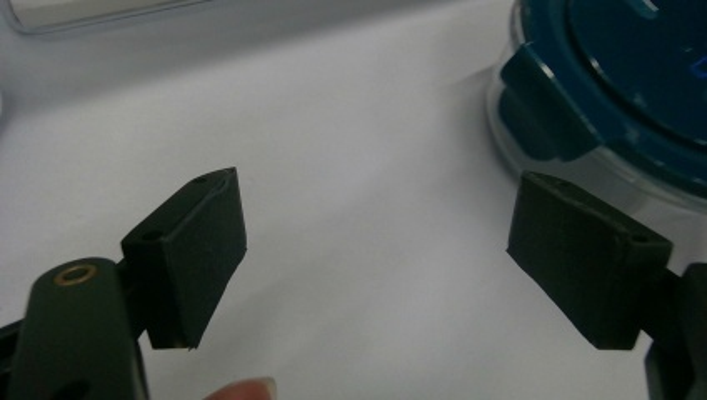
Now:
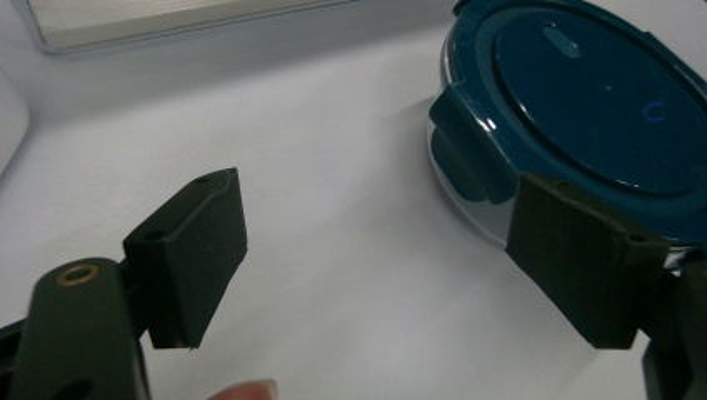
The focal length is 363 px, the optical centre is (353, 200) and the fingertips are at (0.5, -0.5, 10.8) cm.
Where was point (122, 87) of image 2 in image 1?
[107, 69]
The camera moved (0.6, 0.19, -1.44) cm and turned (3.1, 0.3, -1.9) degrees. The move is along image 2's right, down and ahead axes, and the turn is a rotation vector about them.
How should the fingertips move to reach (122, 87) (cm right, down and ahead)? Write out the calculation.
In image 1: (107, 69)
Lens distortion: small
Corrected for the turn = (107, 69) rotated by (-3.1, -0.3, 1.9) degrees = (113, 82)
Shift in x = 113 - 122 = -9 px, too small to triangulate
Estimated depth: about 18.6 cm
Right of the camera: about -12.0 cm
Down from the camera: about -5.8 cm
From the fingertips = (right, down, depth) - fingertips = (-12.0, -5.8, 18.6) - (0.5, -0.5, 10.8) = (-12.5, -5.3, 7.8) cm
Between the fingers? no
